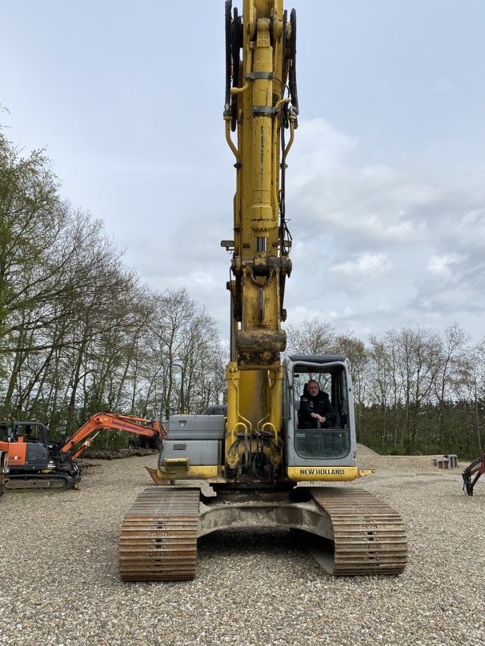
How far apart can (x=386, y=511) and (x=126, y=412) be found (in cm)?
2747

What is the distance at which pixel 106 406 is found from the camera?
28898 mm

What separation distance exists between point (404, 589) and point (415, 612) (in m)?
0.69

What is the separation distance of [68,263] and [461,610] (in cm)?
1898

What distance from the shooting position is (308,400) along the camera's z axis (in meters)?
7.32

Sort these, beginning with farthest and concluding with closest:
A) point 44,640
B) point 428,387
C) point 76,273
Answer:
point 428,387
point 76,273
point 44,640

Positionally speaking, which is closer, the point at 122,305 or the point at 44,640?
the point at 44,640

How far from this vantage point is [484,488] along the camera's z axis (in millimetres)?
16025

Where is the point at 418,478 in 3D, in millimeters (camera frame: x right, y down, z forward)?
(6142, 5418, 19596)

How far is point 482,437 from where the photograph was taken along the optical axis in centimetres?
3682

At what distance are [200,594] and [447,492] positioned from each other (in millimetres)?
11715

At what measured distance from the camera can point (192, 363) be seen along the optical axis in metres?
37.2

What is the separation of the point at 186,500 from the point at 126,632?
217cm

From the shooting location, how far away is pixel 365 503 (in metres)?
6.68

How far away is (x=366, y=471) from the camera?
7.26m

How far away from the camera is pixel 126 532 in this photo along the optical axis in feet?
19.0

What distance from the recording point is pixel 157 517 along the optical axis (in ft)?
19.7

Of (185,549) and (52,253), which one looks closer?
(185,549)

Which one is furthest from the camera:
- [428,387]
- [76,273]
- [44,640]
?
[428,387]

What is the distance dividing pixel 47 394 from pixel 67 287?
8.65 metres

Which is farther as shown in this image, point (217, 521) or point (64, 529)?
point (64, 529)

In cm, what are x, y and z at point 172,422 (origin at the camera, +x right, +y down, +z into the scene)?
(-94, 135, 770)

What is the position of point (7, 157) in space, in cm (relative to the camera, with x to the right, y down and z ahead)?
(-717, -507, 1764)
